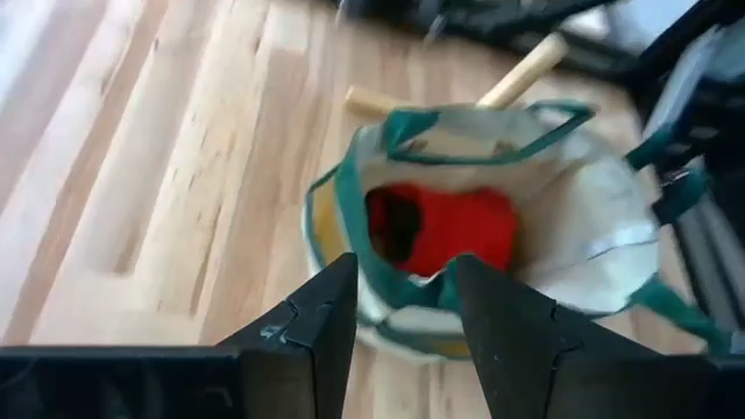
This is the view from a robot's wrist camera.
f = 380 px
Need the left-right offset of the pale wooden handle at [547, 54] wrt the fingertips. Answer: Right by 10.5cm
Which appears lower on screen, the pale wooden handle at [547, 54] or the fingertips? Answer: The fingertips
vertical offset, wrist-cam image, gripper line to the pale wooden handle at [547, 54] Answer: Up by 7.0cm
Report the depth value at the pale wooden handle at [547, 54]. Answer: 25.2cm
